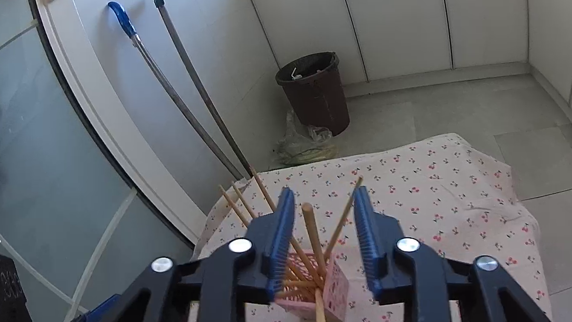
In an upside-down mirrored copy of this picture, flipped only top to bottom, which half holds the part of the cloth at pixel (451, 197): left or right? right
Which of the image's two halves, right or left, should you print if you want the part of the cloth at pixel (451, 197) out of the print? left
